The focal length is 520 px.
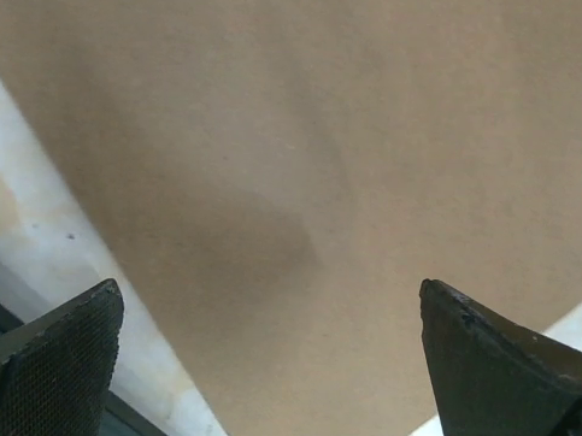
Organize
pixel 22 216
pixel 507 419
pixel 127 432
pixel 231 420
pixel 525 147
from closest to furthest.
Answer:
pixel 507 419, pixel 22 216, pixel 127 432, pixel 231 420, pixel 525 147

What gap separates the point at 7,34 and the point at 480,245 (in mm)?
184

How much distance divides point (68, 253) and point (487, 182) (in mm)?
159

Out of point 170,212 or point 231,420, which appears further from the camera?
point 231,420

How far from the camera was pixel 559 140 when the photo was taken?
0.224 metres

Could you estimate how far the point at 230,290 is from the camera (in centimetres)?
17.7

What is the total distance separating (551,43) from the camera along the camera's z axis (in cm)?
21.0

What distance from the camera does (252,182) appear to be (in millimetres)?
172

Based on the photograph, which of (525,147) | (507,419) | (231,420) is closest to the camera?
(507,419)

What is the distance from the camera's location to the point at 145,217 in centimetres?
16.0

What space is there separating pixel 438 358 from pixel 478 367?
0.086ft

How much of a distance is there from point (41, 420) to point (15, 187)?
0.075 m

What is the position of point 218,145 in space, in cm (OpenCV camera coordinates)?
(-2.3, -2.3, 16.5)

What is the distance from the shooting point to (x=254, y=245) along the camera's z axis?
177 mm

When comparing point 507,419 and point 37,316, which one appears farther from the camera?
point 37,316

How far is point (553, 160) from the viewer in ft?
0.736

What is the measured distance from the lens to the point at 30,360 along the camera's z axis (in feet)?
0.297

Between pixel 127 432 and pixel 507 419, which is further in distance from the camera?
pixel 127 432

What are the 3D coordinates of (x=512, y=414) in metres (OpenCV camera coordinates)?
(0.039, 0.035, 0.092)

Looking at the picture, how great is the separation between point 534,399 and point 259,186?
0.358 ft

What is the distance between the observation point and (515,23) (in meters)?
0.201

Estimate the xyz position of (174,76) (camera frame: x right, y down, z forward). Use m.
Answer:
(-0.035, -0.042, 0.155)

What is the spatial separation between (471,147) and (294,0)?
0.295 ft
